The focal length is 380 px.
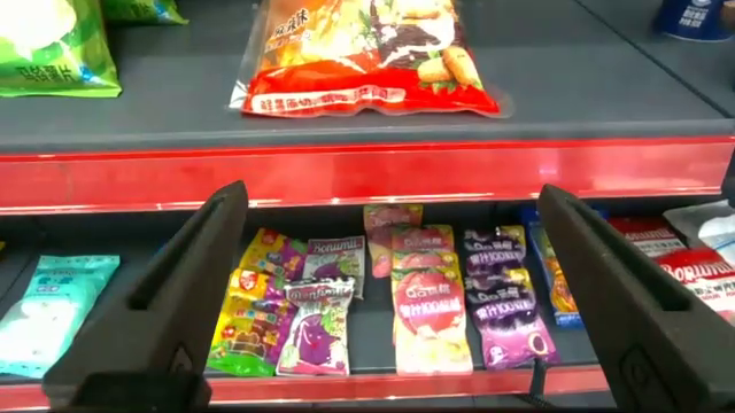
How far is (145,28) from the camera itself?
38.8 cm

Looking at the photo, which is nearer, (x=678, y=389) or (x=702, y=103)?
(x=678, y=389)

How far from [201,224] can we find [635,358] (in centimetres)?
10.9

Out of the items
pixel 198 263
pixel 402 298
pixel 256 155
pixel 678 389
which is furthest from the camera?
pixel 402 298

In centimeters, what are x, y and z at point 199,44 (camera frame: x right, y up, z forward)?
(-15.9, 16.1, 35.8)

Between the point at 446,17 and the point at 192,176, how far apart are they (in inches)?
7.58

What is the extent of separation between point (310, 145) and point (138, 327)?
185mm

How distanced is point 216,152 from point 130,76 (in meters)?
0.15

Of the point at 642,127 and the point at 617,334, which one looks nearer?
the point at 617,334

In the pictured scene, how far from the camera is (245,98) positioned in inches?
10.43

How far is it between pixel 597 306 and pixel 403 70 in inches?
7.64

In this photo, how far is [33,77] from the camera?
282 millimetres

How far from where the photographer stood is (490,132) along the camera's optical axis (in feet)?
0.81

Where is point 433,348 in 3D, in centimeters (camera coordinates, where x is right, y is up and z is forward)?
(9.7, -19.6, 55.5)

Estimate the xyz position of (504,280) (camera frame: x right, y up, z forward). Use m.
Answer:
(0.227, -0.110, 0.628)

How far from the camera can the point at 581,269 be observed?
0.10m

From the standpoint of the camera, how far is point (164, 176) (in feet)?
0.81

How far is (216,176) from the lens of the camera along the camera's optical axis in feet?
0.81

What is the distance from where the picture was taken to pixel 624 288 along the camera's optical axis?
0.283 ft

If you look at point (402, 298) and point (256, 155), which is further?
point (402, 298)

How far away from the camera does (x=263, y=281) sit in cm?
62.6

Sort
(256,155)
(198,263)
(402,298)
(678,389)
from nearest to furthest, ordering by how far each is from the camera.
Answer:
(678,389)
(198,263)
(256,155)
(402,298)

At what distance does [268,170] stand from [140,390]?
0.630 ft
